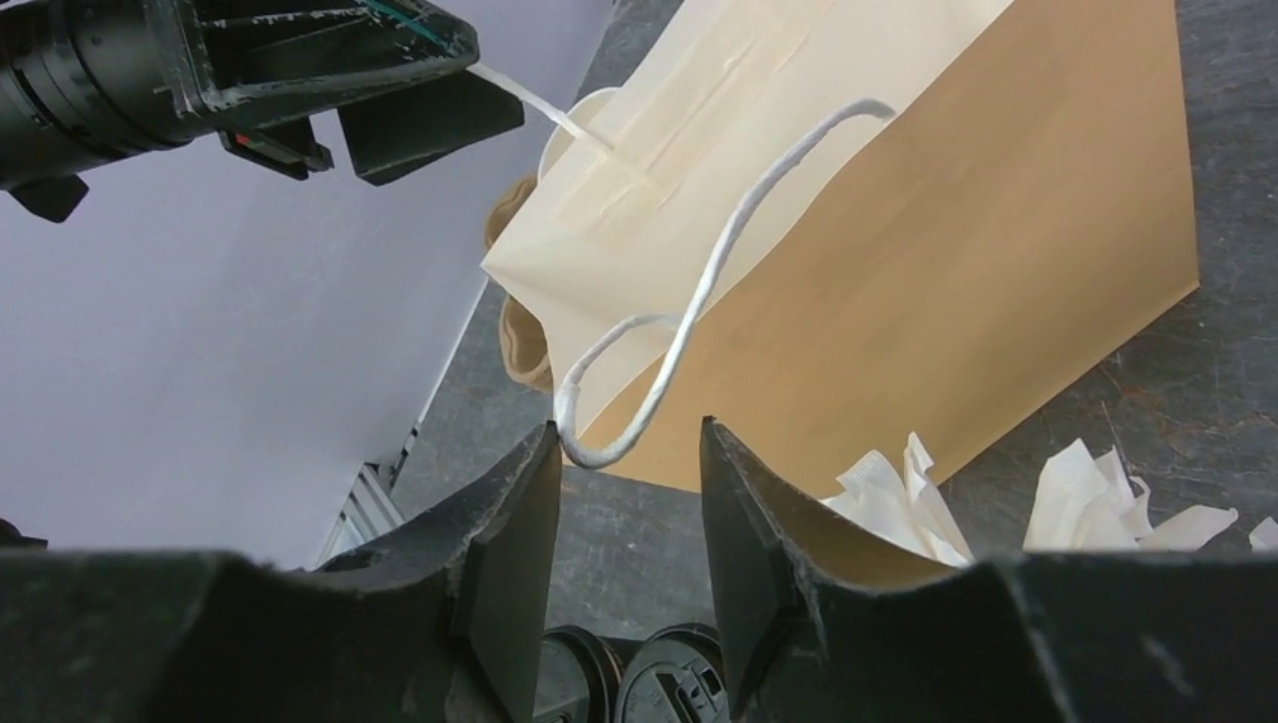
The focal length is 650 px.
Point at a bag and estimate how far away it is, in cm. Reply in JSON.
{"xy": [965, 249], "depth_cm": 21.6}
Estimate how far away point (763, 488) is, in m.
0.102
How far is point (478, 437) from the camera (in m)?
0.708
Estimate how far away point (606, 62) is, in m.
0.745
